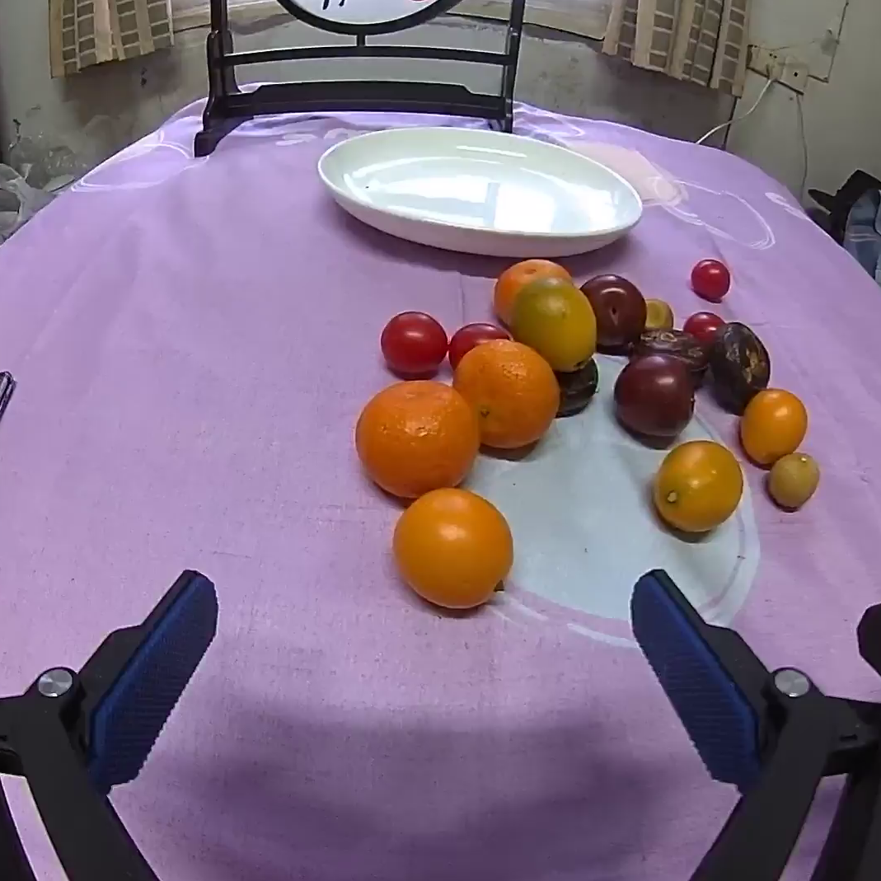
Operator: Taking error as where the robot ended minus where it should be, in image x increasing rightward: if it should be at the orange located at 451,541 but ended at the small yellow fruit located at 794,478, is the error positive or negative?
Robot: positive
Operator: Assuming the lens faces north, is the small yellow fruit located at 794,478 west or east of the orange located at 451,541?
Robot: east
